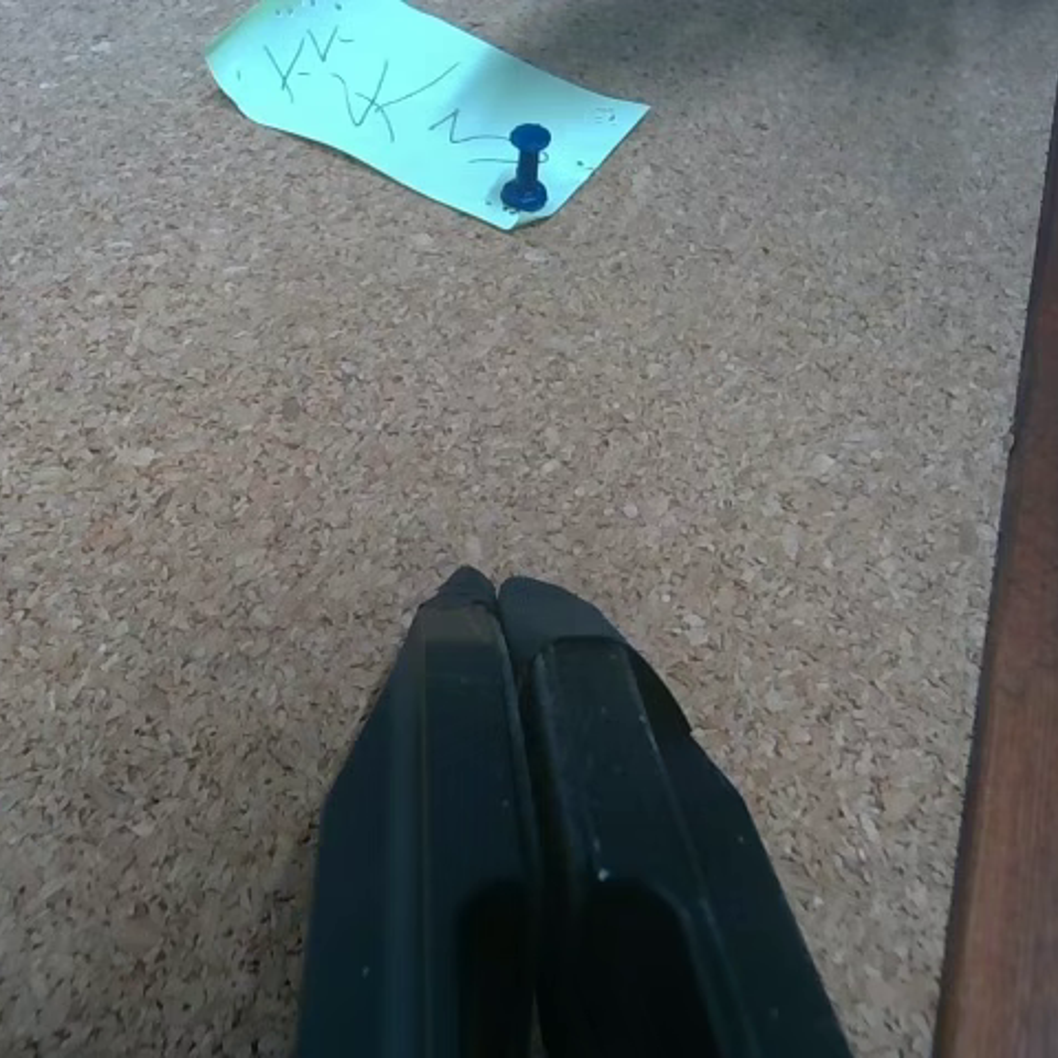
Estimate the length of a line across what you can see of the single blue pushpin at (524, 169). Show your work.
Actual size ≈ 1.3 cm
Edge pixels: (522, 211), (528, 125)
Size in the image = √((528 - 522)² + (211 - 125)²) = 86 px
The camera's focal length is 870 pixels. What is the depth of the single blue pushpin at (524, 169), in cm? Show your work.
Distance from the camera = focal length × actual size / size in the image = 870 × 1.3 / 86 = 13.2 cm
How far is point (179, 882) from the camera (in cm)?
8.6
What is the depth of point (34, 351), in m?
0.12
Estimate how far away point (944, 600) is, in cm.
11.1
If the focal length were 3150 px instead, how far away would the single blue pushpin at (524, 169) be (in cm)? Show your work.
Distance from the camera = focal length × actual size / size in the image = 3150 × 1.3 / 86 = 47.6 cm
